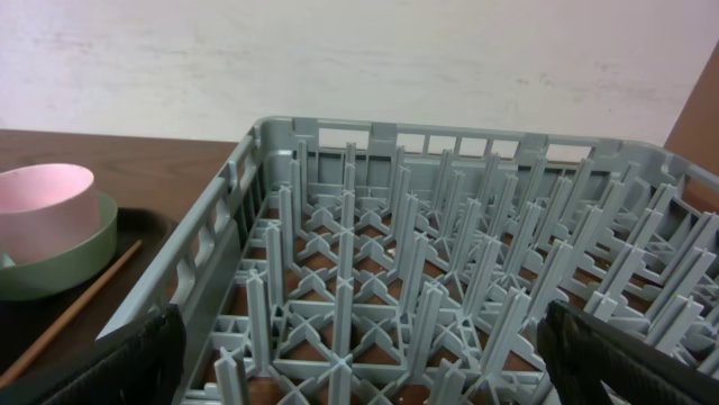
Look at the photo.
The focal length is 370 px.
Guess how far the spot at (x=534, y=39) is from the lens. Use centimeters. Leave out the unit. 53.4
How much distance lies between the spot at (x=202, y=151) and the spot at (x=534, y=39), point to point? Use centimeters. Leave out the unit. 53.4
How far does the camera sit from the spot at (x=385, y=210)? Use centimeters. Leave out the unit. 43.5
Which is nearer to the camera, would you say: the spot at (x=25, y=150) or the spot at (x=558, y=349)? spot at (x=558, y=349)
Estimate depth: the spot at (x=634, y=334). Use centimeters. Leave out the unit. 29.5
